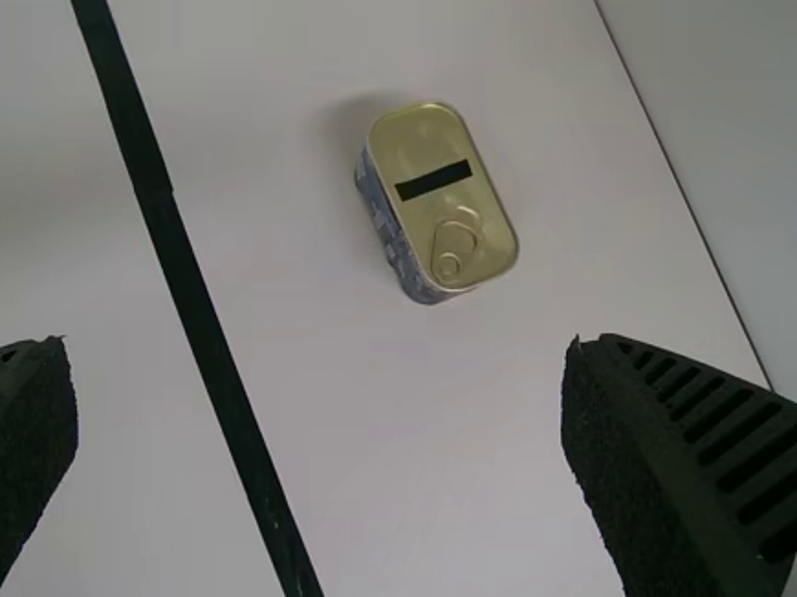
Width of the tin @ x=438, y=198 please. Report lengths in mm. 66 mm
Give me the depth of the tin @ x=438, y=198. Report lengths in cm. 37.1 cm
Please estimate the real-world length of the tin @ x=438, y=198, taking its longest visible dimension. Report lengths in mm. 102 mm
